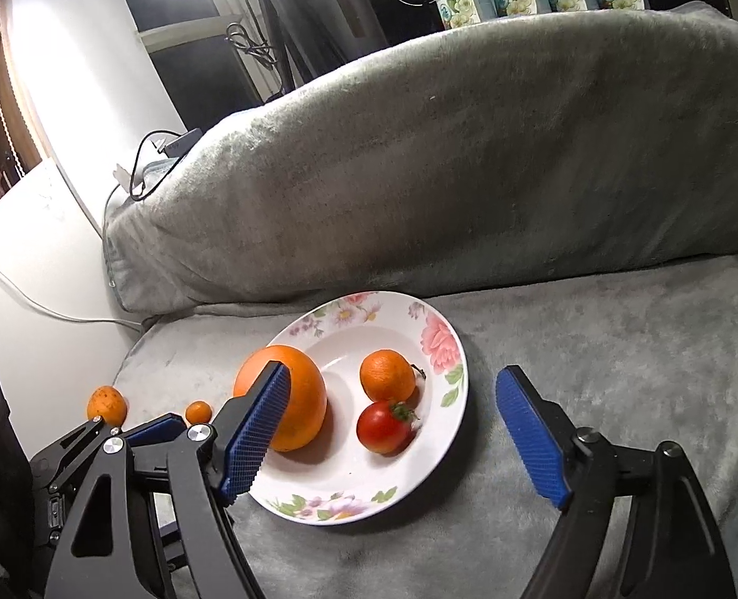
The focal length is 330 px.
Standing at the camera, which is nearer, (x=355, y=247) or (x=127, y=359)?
(x=355, y=247)

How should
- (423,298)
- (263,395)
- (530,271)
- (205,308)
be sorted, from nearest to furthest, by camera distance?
(263,395) < (530,271) < (423,298) < (205,308)

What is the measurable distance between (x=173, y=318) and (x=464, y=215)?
48.4 cm

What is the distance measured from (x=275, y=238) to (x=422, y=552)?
0.252 m

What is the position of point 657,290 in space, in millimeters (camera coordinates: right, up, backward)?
(207, 3, -166)

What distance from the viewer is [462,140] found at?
175mm

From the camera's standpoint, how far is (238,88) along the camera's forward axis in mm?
810

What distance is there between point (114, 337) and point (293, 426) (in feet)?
1.641

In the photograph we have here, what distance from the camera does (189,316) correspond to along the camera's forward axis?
0.456 meters

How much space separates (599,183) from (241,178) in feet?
0.856

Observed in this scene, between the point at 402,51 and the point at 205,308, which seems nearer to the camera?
the point at 402,51

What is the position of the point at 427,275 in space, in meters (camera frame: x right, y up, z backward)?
(0.048, 0.019, -0.261)

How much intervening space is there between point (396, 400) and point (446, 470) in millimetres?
53

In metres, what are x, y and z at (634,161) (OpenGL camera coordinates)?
(0.167, 0.085, -0.139)

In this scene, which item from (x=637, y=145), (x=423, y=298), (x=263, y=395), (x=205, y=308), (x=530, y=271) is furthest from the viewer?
(x=205, y=308)

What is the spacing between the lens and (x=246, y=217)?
0.842 ft

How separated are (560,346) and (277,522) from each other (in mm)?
224

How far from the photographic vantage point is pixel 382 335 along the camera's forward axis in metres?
0.244

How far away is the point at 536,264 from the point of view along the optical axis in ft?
0.719

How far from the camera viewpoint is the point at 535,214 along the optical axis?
0.194 metres

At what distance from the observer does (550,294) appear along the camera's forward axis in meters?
0.216

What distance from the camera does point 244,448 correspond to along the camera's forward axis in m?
0.078

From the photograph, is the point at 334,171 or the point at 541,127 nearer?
the point at 541,127
